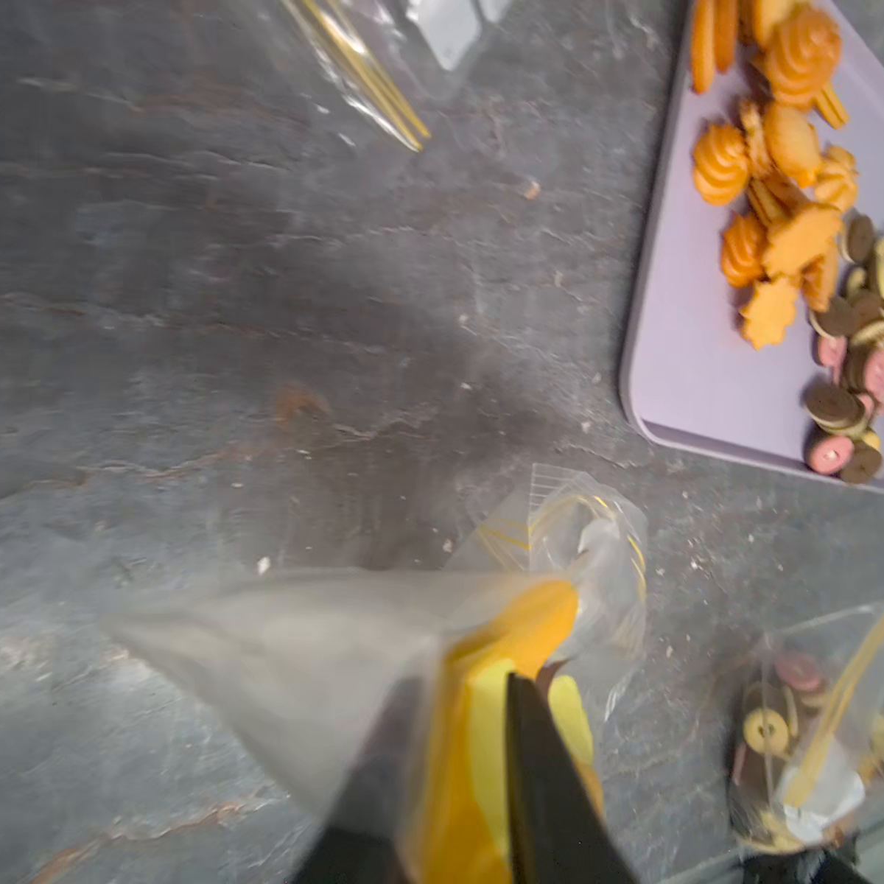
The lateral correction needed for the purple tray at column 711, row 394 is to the right.
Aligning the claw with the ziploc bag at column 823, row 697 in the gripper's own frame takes 0.23 m right and 0.19 m down.
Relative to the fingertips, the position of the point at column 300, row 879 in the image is lower.
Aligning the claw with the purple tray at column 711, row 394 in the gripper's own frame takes 0.16 m right and 0.03 m down.
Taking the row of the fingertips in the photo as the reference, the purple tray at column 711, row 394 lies above it.
